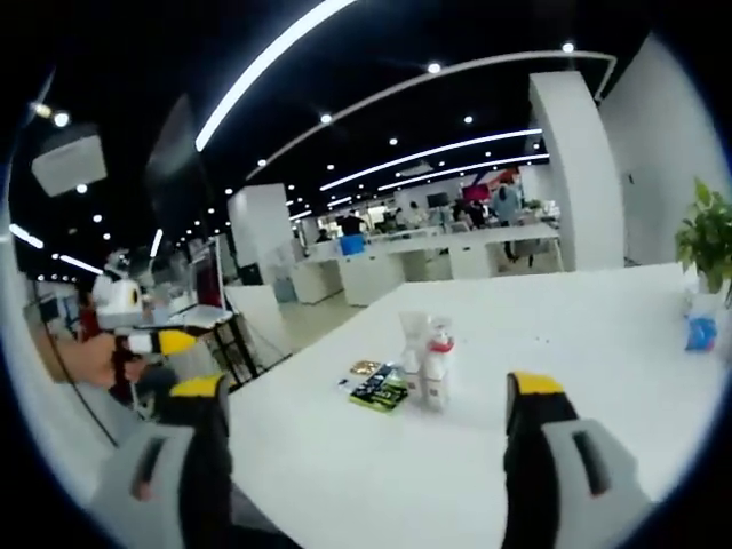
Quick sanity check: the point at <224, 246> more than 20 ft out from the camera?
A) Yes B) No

B

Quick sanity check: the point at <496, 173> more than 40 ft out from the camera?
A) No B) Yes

A

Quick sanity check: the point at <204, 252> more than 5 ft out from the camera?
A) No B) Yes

A

